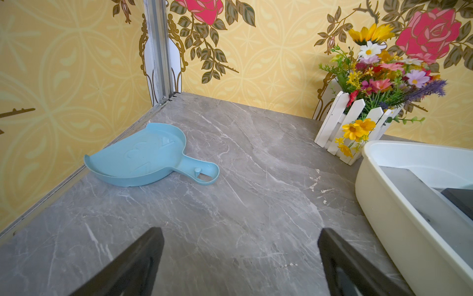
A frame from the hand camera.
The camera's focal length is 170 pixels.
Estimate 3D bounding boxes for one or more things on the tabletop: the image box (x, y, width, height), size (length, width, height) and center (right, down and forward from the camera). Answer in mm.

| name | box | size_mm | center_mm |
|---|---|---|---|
| light blue dustpan | [84, 123, 136, 64] | [190, 138, 30] | [-121, 17, 267] |

